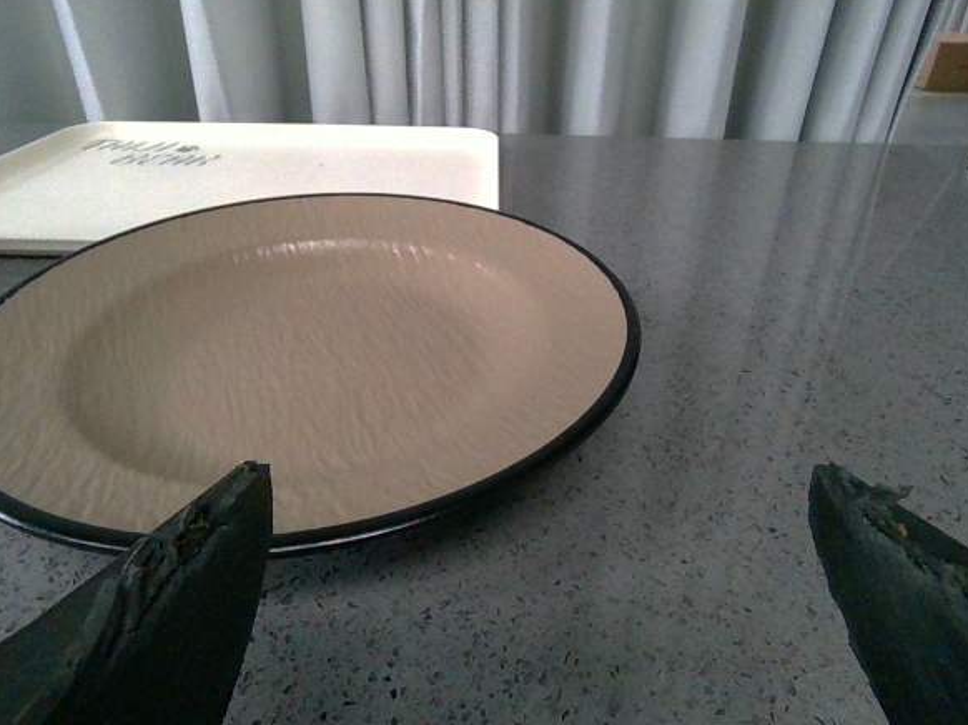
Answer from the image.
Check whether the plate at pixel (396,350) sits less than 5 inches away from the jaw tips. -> no
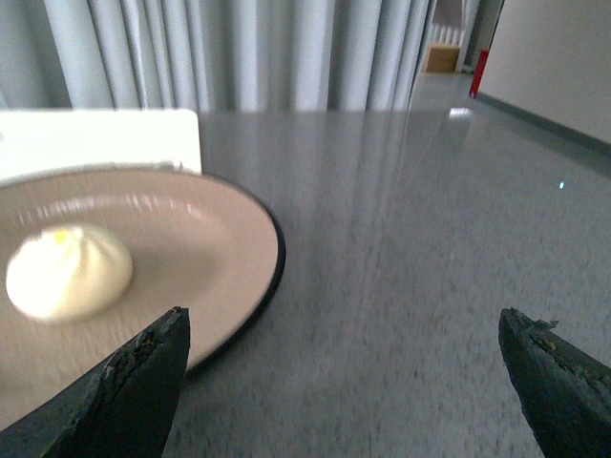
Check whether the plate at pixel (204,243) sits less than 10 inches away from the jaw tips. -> yes
